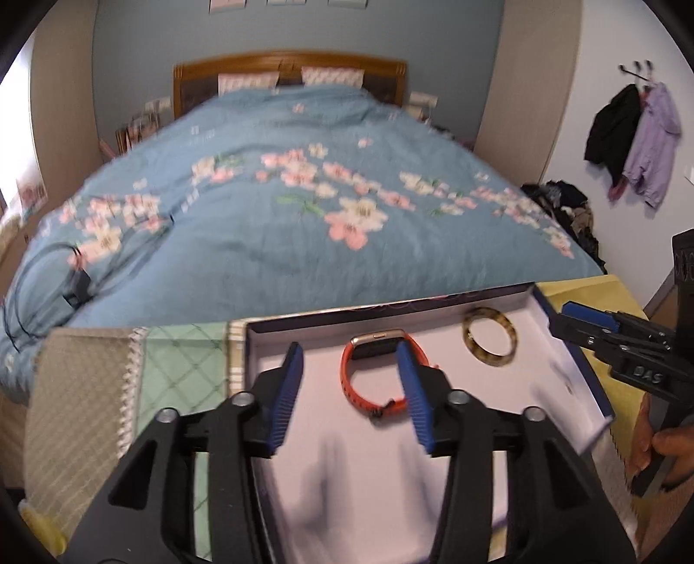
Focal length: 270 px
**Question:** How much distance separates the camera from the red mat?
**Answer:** I can't find the red mat in this picture.

**Question:** Can you tell how far the dark-rimmed box seen at [391, 306] is from the camera?
**Answer:** around 0.205 m

**Question:** Any idea how far pixel [537, 241] is from the green checked cloth seen at [178, 365]?
**Answer:** around 0.740 m

**Question:** Which of pixel [574, 234] and the blue floral cover seen at [304, 208] is the camera farther from?
**Answer:** pixel [574, 234]

